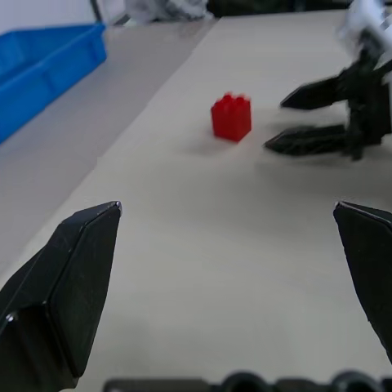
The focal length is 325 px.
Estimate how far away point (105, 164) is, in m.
0.353
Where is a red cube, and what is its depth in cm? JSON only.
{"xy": [231, 118], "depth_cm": 32.7}
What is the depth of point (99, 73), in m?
0.559
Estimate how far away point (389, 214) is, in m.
0.082
